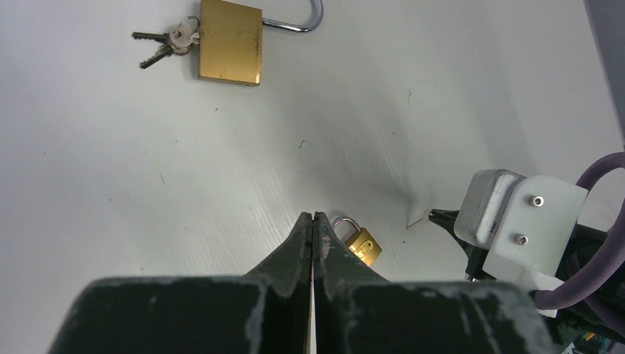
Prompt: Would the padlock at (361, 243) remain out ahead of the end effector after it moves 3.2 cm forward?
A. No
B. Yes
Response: B.

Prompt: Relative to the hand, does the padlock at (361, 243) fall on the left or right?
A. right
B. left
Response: A.

